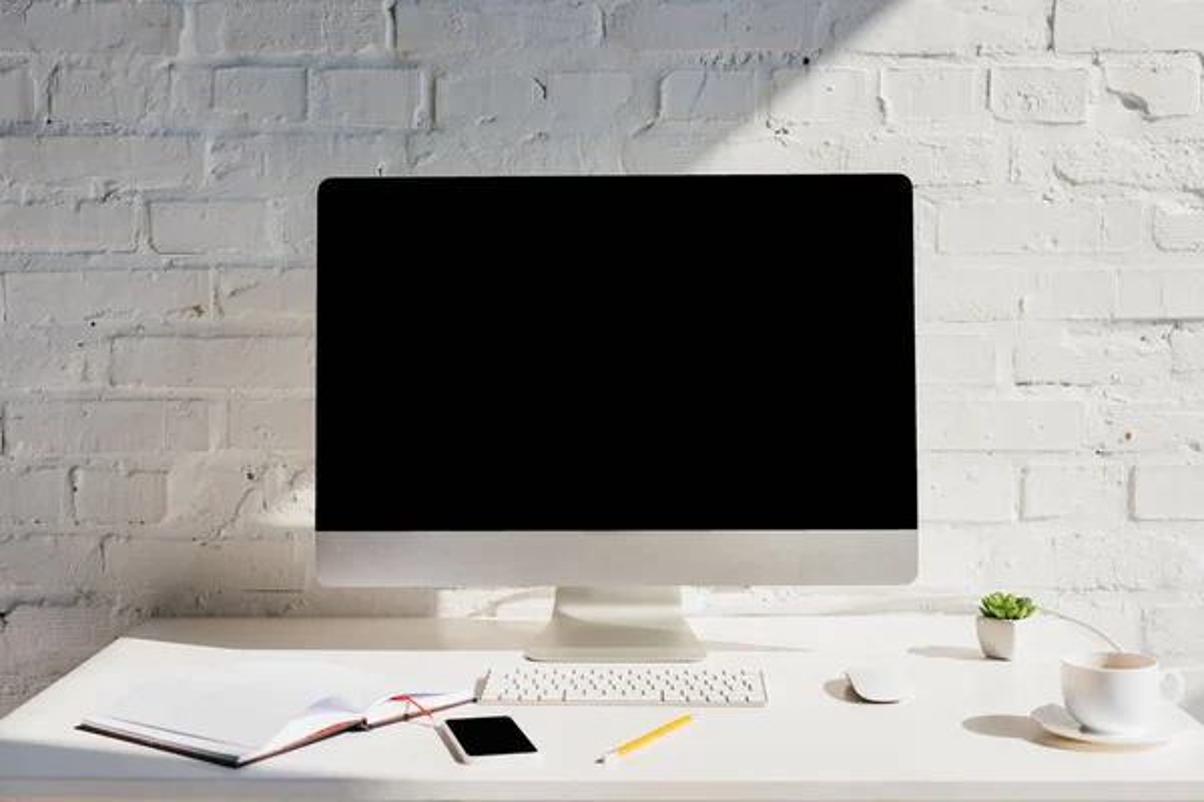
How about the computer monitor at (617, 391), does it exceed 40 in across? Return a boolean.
false

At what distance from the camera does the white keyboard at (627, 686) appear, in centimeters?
about 182 cm

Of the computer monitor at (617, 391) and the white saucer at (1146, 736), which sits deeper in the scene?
the computer monitor

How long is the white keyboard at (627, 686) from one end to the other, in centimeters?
about 28 cm

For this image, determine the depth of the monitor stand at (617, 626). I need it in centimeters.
about 198 cm

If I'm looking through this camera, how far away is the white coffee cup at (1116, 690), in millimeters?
about 1667 mm

